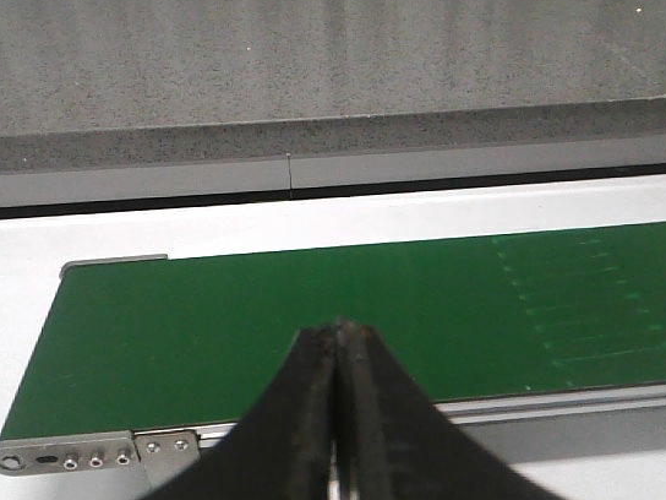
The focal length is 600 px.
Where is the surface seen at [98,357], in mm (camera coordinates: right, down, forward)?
(-149, 68, 388)

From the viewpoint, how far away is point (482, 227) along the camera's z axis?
0.599m

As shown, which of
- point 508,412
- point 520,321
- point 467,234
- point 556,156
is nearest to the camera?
point 508,412

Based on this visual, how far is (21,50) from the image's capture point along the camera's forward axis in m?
0.719

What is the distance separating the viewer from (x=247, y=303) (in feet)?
1.392

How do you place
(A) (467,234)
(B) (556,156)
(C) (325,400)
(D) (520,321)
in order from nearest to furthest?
(C) (325,400) < (D) (520,321) < (A) (467,234) < (B) (556,156)

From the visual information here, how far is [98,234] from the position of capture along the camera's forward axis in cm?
59.9

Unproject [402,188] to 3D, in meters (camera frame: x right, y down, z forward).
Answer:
(0.075, -0.067, 0.653)

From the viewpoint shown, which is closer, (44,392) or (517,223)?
(44,392)

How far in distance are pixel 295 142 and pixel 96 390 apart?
1.033 feet

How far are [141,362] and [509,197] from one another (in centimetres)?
41.7

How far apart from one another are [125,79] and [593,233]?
49.8cm

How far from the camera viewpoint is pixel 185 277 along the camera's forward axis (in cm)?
44.6

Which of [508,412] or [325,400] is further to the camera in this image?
[508,412]

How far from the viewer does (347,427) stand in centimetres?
9.6

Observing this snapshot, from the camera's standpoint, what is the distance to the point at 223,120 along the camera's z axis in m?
0.579

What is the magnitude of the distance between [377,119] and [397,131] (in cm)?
2.5

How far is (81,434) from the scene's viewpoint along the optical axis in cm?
34.4

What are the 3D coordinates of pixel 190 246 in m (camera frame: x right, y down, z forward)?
(-0.138, -0.003, 0.583)

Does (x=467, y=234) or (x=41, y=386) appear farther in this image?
(x=467, y=234)

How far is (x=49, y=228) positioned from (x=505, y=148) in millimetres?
470

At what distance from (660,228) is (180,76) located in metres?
0.493

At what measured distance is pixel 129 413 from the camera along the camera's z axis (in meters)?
0.354
